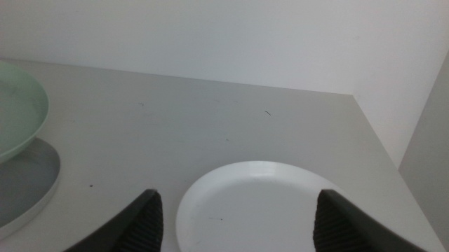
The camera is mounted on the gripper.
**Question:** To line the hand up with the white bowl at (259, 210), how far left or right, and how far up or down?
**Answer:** 3.1 centimetres right; 13.6 centimetres down

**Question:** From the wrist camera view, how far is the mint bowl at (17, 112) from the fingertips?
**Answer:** 41.4 centimetres

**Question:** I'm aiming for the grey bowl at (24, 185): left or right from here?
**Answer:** Left

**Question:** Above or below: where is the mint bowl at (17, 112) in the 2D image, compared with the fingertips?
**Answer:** Above

